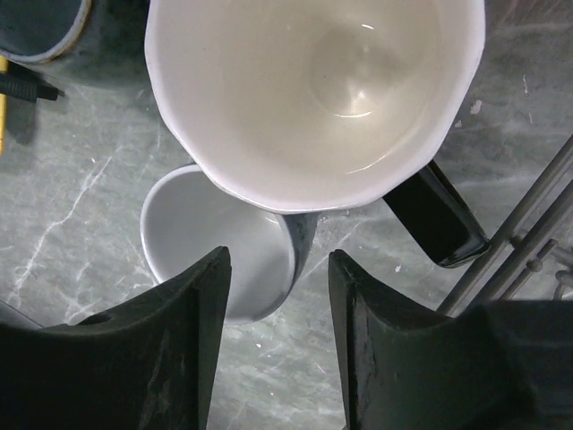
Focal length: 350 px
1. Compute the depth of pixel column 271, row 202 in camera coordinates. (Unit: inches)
3.9in
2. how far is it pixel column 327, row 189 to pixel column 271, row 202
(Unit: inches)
0.6in
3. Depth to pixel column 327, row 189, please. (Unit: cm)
9.7cm
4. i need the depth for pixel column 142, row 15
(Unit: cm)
14.1cm
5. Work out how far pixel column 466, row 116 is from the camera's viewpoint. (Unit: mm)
177mm
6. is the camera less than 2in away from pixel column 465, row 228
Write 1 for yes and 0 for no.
0
